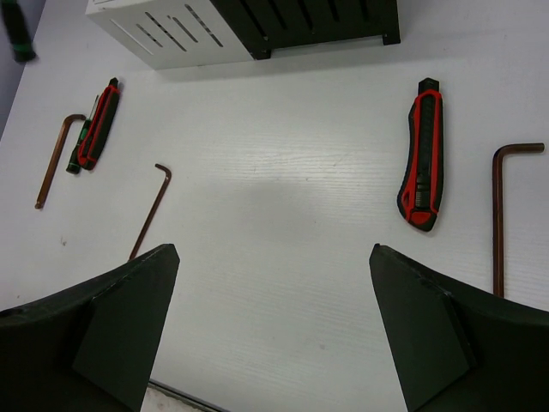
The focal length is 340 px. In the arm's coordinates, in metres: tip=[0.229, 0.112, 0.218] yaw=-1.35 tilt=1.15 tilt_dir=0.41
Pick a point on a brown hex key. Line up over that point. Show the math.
Brown hex key: pixel (523, 148)
Where the gripper would land: (359, 275)
Gap right in the picture ≈ 0.158 m
Gap up in the picture ≈ 0.109 m
Picture right, in the arm's axes = (cos(yaw), sin(yaw)) = (cos(-1.35), sin(-1.35)) = (0.219, -0.976)
Picture up, in the arm's axes = (-sin(yaw), cos(yaw)) = (0.976, 0.219)
Move = gap right × picture right + gap up × picture up = 0.158 × (0.219, -0.976) + 0.109 × (0.976, 0.219) = (0.141, -0.130) m
Target = tip + move = (0.229, 0.112) + (0.141, -0.130) = (0.370, -0.018) m
Length of the move = √(0.141² + (-0.130)²) = 0.192 m
Lined up to begin with (within 0.02 m)? 0.192 ≥ 0.02, so no
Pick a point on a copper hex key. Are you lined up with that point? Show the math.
Copper hex key: pixel (165, 169)
Where the gripper would land: (359, 275)
Gap right in the picture ≈ -0.262 m
Gap up in the picture ≈ 0.155 m
Picture right, in the arm's axes = (cos(yaw), sin(yaw)) = (cos(-1.35), sin(-1.35)) = (0.219, -0.976)
Picture up, in the arm's axes = (-sin(yaw), cos(yaw)) = (0.976, 0.219)
Move = gap right × picture right + gap up × picture up = -0.262 × (0.219, -0.976) + 0.155 × (0.976, 0.219) = (0.094, 0.290) m
Target = tip + move = (0.229, 0.112) + (0.094, 0.290) = (0.323, 0.402) m
Length of the move = √(0.094² + 0.290²) = 0.305 m
Lined up (within 0.02 m)? 0.305 ≥ 0.02, so no
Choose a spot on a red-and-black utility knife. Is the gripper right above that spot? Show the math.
Red-and-black utility knife: pixel (420, 195)
Where the gripper would land: (359, 275)
Gap right in the picture ≈ 0.066 m
Gap up in the picture ≈ 0.072 m
Picture right, in the arm's axes = (cos(yaw), sin(yaw)) = (cos(-1.35), sin(-1.35)) = (0.219, -0.976)
Picture up, in the arm's axes = (-sin(yaw), cos(yaw)) = (0.976, 0.219)
Move = gap right × picture right + gap up × picture up = 0.066 × (0.219, -0.976) + 0.072 × (0.976, 0.219) = (0.085, -0.049) m
Target = tip + move = (0.229, 0.112) + (0.085, -0.049) = (0.314, 0.063) m
Length of the move = √(0.085² + (-0.049)²) = 0.098 m
Lined up (within 0.02 m)? 0.098 ≥ 0.02, so no
